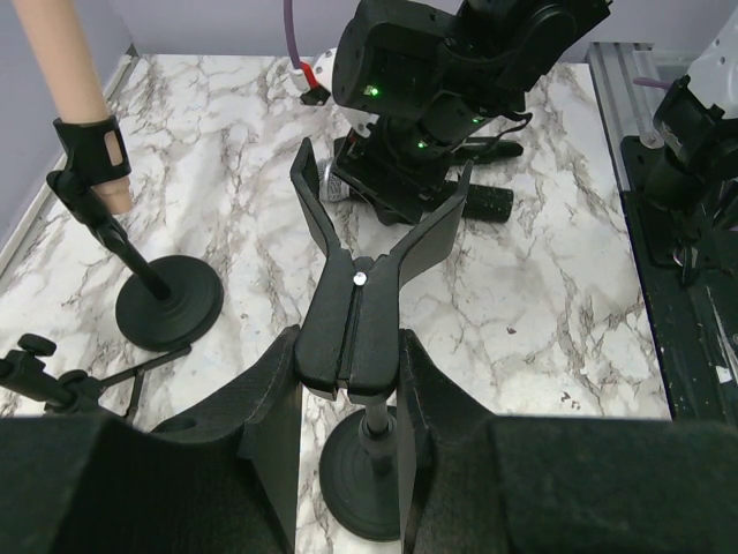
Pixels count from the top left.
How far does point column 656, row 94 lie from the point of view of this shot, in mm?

~632 mm

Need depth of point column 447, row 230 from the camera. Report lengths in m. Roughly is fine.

~0.16 m

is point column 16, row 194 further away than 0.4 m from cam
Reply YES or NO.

YES

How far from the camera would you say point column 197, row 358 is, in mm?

~456 mm

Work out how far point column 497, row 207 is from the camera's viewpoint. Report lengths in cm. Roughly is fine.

~51 cm

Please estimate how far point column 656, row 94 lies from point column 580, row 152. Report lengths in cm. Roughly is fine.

~17 cm

